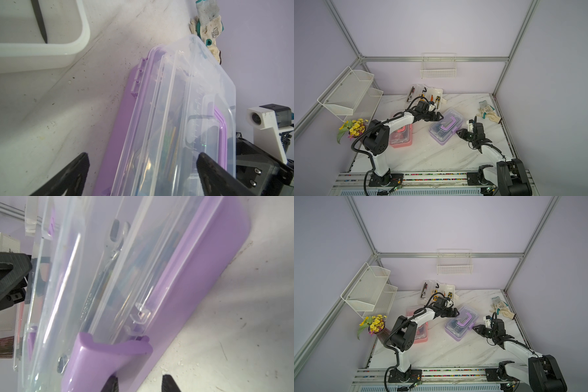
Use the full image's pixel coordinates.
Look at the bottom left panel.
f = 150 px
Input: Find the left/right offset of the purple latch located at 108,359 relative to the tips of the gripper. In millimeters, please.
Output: left: 18 mm
